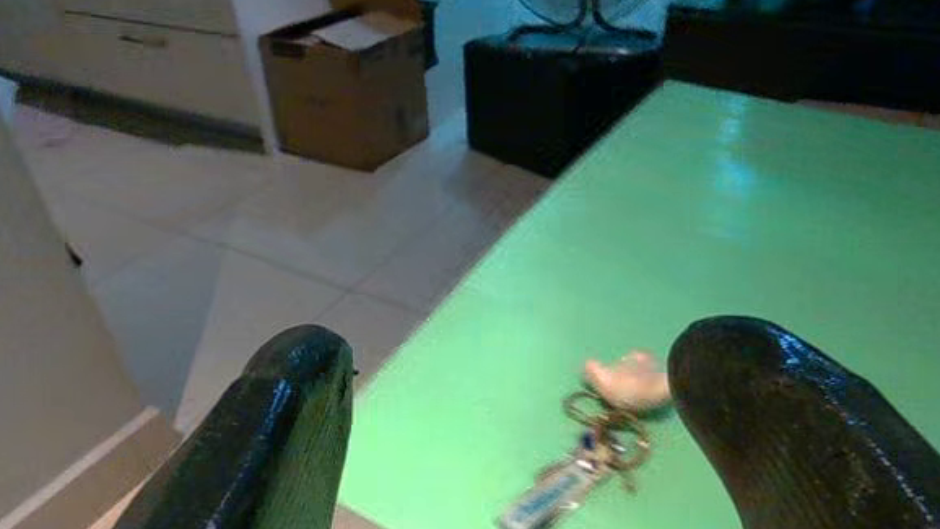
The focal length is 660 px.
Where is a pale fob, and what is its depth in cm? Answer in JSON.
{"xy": [631, 384], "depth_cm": 30.4}
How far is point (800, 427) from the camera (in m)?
0.073
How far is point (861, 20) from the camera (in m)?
0.859
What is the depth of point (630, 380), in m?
0.306
